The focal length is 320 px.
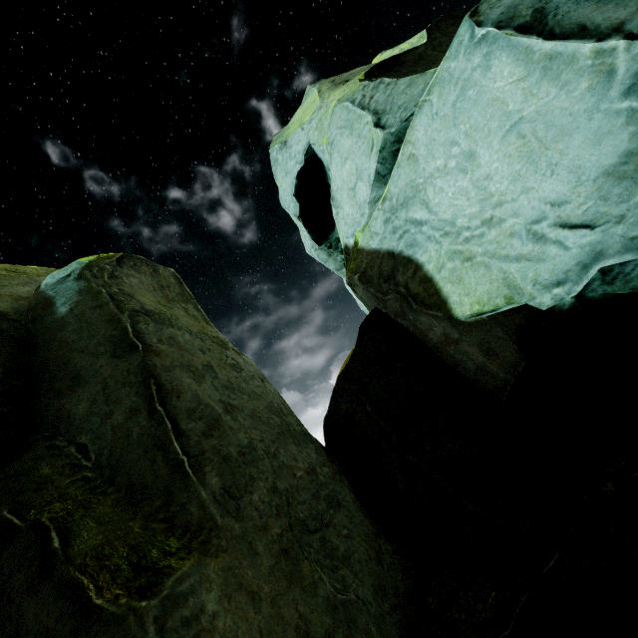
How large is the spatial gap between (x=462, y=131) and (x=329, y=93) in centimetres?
255

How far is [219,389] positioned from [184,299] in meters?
1.44

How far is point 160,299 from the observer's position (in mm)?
2963

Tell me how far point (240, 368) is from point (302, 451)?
853mm

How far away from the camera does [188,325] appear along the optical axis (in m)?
2.72

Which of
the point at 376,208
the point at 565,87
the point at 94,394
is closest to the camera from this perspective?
the point at 565,87

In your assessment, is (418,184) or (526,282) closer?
(526,282)

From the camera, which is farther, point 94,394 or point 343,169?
point 343,169

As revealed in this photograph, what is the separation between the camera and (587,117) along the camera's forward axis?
4.00 ft

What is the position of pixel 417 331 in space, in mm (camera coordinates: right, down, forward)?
(707, 90, 2297)

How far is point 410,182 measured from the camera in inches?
79.1

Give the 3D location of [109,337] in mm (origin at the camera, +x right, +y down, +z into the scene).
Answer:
(-1341, 118, 2039)

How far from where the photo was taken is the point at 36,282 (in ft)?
11.0

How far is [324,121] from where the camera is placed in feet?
10.9

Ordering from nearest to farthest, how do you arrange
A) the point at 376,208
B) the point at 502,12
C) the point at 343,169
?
1. the point at 502,12
2. the point at 376,208
3. the point at 343,169

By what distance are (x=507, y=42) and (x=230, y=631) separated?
2.53 meters

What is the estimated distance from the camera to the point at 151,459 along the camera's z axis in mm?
1616

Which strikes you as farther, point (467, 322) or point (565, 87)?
point (467, 322)

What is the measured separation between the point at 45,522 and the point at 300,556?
110cm

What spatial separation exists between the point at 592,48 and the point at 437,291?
3.79 feet

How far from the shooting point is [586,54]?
116cm

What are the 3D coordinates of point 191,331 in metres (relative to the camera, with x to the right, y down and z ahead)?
(-1.05, 0.10, 2.62)

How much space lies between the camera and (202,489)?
1551mm
